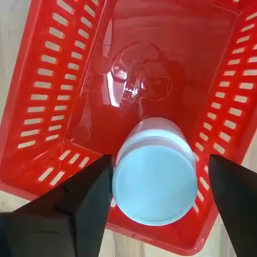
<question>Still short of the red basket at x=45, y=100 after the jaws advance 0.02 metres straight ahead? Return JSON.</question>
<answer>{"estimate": true}</answer>
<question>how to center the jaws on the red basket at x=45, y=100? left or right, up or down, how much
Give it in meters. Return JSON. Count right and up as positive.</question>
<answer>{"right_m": -0.067, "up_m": 0.024}</answer>
